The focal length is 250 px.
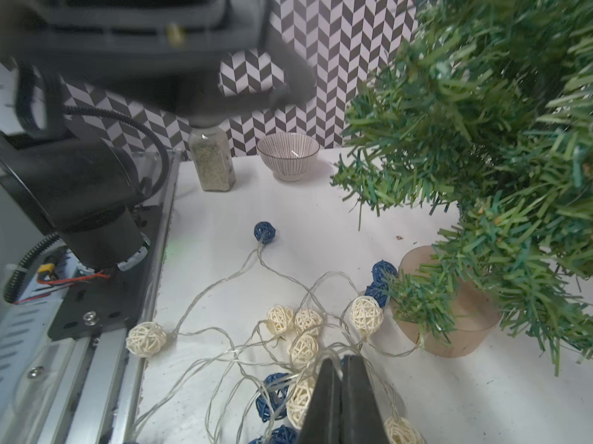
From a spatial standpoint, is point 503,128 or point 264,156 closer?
point 503,128

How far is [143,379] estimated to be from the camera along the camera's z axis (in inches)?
9.02

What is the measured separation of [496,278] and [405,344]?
0.507ft

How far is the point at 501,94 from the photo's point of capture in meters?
0.115

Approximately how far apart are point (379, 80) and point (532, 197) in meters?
0.099

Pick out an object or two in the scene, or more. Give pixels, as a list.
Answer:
- string light (365, 311)

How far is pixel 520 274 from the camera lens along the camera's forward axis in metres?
0.115

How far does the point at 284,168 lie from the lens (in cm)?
46.3

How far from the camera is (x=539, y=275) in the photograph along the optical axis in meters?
0.113

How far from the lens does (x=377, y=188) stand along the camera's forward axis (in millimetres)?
146

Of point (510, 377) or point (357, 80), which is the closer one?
point (510, 377)

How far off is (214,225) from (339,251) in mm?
192

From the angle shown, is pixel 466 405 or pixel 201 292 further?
pixel 201 292

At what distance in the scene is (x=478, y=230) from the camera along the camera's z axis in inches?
5.03

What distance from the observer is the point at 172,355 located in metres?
0.244

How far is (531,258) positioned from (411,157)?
77mm

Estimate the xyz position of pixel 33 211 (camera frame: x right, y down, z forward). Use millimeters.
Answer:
(-210, -8, 218)

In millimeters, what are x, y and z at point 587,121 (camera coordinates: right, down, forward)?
(117, -38, 91)
